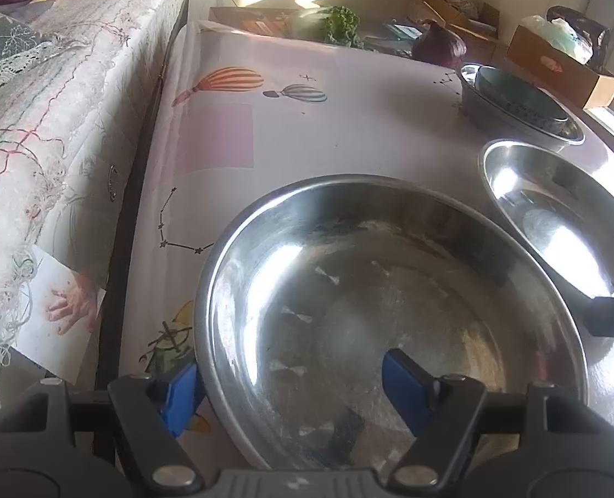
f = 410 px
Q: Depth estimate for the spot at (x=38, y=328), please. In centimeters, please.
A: 15.7 cm
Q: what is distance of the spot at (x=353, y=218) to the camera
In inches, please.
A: 8.3 in
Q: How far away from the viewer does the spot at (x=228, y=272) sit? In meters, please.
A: 0.161 m
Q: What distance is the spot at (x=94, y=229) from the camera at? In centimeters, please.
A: 34.8 cm
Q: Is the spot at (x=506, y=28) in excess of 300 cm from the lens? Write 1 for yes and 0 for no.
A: 0
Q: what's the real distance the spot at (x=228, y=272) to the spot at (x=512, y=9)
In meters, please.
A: 1.819 m
